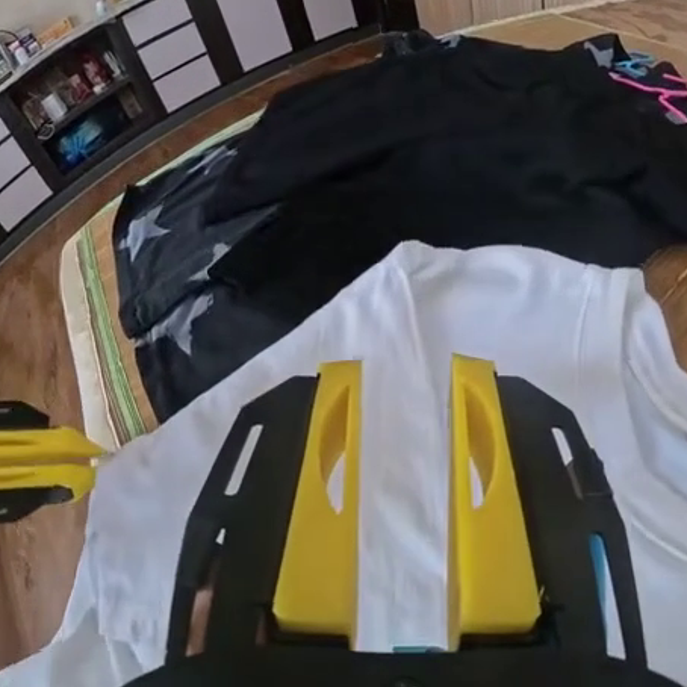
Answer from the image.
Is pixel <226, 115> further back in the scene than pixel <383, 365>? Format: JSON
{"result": true}
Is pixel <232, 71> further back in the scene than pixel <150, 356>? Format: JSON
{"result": true}
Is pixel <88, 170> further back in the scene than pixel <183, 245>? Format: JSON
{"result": true}
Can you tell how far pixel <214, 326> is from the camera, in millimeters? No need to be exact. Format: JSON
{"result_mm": 306}
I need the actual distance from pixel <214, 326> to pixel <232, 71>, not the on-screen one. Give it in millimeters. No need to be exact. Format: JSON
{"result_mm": 2481}
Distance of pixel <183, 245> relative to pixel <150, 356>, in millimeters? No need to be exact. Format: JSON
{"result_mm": 134}
